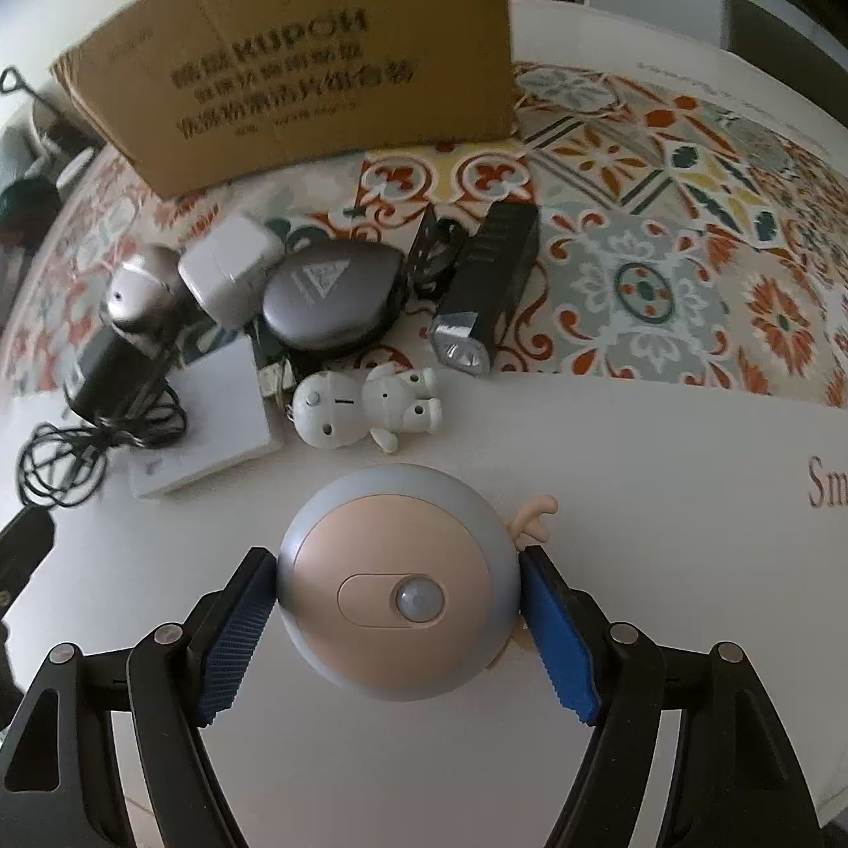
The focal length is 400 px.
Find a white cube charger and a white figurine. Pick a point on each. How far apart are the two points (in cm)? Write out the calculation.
White cube charger: at (224, 269), depth ≈ 14.8 cm
White figurine: at (336, 410), depth ≈ 12.9 cm
Gap across the image ≈ 8.3 cm
Depth gap = 14.8 − 12.9 = 1.9 cm
Total distance = √(gap across the image² + depth gap²) = √(8.3² + 1.9²) = 8.5 cm
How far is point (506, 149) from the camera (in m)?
0.173
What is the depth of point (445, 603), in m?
0.089
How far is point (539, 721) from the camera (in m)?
0.118
